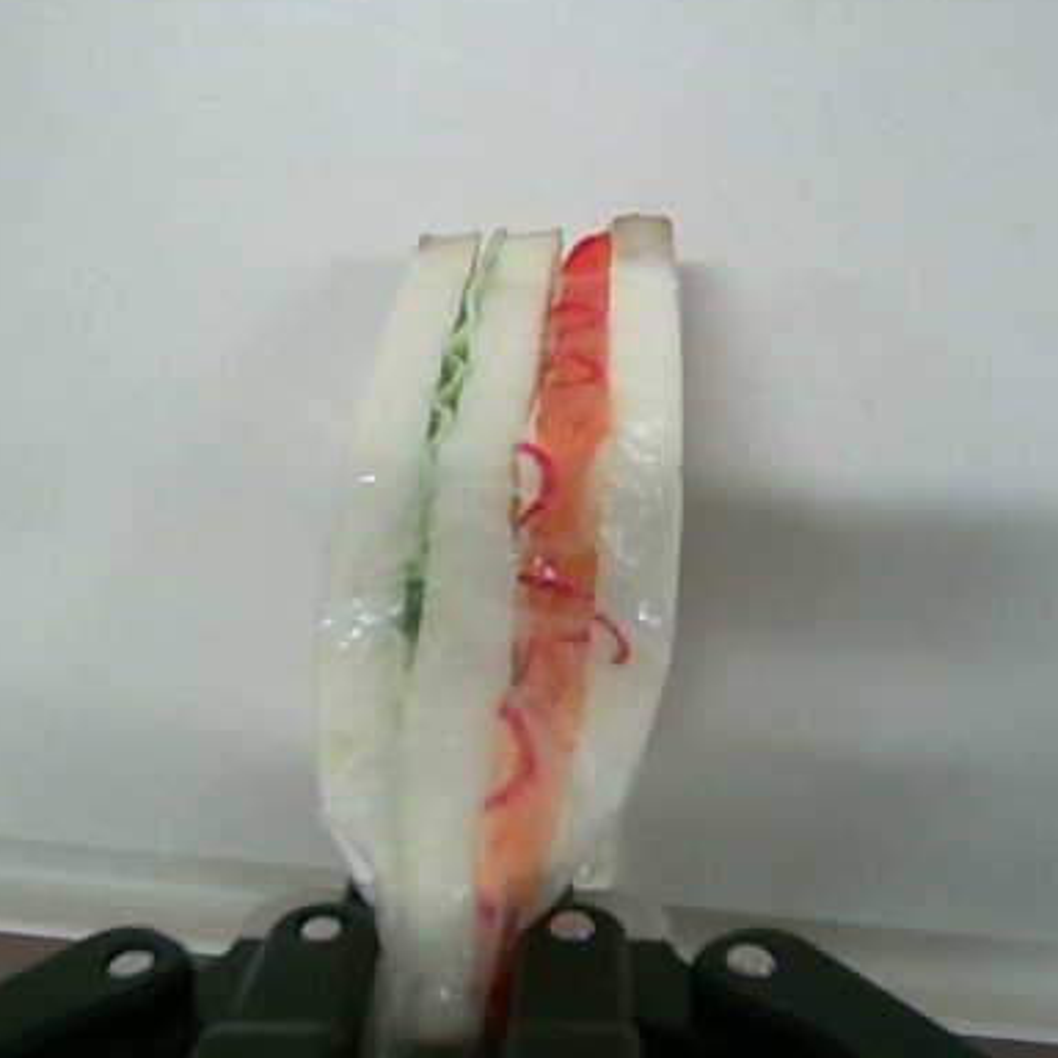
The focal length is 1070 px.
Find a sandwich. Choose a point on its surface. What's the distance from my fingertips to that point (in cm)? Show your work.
Where the fingertips would meet: at (479, 844), depth ~ 16.3 cm
Sandwich: at (505, 626), depth ~ 13.8 cm
Ahead = object depth - fingertip depth = 13.8 - 16.3 = -2.5 cm
Right of the fingertips ~ 0.5 cm
Down from the fingertips ~ -3.6 cm
Straight-line distance = sqrt(ahead**2 + right**2 + down**2) = sqrt((-2.5)**2 + 0.5**2 + (-3.6)**2) = 4.4 cm
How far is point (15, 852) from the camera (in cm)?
26.1
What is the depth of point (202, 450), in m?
0.24
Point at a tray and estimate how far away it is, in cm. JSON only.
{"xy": [1048, 241], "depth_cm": 21.7}
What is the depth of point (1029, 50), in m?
0.21
